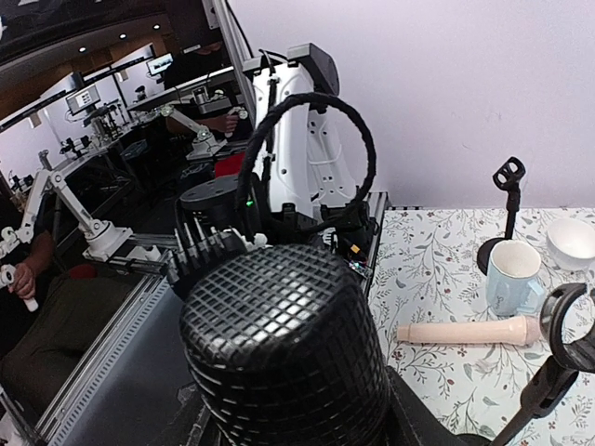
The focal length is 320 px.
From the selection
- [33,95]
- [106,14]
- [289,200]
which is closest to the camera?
[289,200]

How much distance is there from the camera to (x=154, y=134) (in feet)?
10.641

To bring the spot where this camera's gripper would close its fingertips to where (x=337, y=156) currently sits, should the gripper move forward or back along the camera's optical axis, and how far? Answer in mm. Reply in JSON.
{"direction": "forward", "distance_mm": 383}

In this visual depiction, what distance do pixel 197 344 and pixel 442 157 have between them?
29.97 inches

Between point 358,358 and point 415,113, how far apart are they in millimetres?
709

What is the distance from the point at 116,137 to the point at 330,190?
341.5 centimetres

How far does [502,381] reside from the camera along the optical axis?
353 millimetres

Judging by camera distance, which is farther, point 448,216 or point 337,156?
point 448,216

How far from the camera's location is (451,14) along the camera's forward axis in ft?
1.637

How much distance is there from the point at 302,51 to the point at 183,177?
2964 millimetres

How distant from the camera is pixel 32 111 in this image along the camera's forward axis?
2.402 m

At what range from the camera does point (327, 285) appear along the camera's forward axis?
6.5 cm

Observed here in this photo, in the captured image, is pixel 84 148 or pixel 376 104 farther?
pixel 84 148

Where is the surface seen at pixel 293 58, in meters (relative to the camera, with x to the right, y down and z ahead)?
(-0.006, -0.186, 0.331)

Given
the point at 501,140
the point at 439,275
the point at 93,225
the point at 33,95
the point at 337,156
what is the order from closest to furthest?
the point at 337,156 < the point at 439,275 < the point at 501,140 < the point at 93,225 < the point at 33,95

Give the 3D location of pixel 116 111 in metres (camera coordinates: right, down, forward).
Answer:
(-2.232, -1.348, 3.292)

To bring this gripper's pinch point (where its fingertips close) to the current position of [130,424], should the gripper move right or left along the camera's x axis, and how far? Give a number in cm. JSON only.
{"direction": "left", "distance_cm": 30.1}

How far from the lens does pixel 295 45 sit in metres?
0.656

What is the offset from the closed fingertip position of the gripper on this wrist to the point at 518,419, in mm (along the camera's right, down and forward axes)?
(141, 76, 49)

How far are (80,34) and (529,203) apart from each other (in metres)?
5.164

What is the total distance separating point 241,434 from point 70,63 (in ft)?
16.531

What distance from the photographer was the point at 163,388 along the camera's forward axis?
1.597ft

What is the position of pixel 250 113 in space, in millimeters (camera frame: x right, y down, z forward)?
(-123, -273, 773)

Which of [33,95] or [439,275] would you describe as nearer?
[439,275]

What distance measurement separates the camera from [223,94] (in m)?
0.887

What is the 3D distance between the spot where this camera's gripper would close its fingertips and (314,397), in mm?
40

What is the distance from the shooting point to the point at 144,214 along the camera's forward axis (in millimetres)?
2968
